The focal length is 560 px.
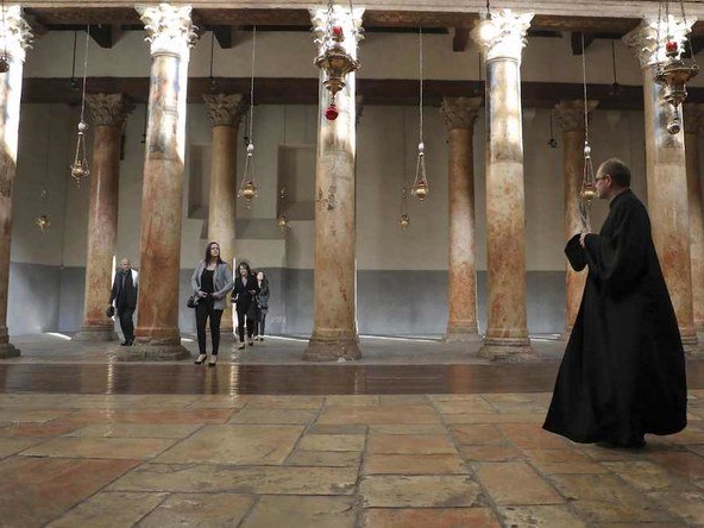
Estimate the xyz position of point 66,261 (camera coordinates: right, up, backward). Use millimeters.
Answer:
(-9015, 94, -17710)

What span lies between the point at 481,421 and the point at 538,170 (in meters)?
15.6

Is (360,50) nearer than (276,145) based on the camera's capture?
Yes

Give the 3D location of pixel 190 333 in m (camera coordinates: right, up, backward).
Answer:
(-4.81, -2.08, -16.75)

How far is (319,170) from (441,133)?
392 inches

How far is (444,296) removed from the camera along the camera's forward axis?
1800 centimetres

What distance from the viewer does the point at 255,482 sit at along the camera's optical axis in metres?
2.56

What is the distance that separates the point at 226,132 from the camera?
1483cm

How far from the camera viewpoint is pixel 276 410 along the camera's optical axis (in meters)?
4.47

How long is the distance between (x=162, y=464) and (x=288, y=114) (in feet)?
54.2

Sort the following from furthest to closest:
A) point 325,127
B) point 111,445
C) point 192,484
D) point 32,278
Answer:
point 32,278 → point 325,127 → point 111,445 → point 192,484

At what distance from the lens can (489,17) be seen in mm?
9607

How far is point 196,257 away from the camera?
17709mm

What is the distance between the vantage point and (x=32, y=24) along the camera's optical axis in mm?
10158

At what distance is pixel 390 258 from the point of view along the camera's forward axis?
18.0 metres

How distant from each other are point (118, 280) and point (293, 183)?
877cm

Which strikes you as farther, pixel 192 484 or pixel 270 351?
pixel 270 351

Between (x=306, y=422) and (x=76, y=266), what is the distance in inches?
637

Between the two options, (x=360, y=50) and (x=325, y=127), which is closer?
(x=325, y=127)

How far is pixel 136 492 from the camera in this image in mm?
2400

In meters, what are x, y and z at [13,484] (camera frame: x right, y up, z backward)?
(-1.50, -0.98, -2.49)

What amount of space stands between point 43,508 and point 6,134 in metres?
9.43

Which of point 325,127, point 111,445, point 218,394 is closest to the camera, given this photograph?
point 111,445
